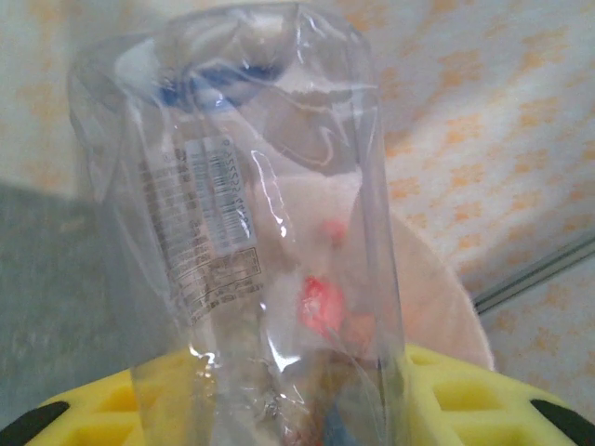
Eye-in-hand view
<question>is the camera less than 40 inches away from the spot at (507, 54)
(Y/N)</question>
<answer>Y.</answer>
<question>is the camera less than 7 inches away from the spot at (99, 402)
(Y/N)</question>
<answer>Y.</answer>
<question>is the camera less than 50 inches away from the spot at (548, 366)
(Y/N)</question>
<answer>Y.</answer>
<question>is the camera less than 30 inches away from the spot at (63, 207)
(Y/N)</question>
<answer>Y.</answer>
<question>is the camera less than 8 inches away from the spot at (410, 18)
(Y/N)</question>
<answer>N.</answer>
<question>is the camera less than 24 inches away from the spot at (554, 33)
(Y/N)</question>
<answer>Y.</answer>
